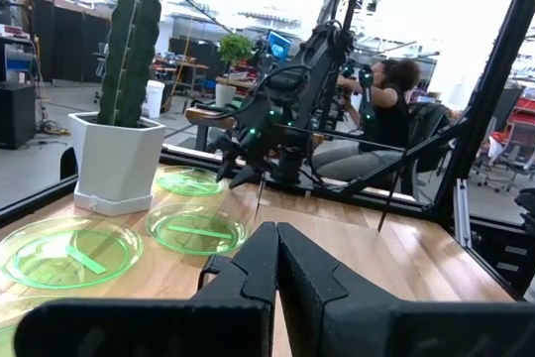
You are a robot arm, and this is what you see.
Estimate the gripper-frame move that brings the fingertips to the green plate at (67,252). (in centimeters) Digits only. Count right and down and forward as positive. (-24.0, 16.5, 24.8)
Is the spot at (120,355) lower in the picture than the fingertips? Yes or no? yes
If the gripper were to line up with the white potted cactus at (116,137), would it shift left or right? left
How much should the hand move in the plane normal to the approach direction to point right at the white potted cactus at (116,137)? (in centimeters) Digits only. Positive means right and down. (-20.6, 4.3)
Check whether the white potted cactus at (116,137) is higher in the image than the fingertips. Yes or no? yes
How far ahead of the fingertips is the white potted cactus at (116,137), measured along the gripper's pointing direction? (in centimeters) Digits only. 36.1
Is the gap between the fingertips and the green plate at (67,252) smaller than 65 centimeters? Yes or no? yes
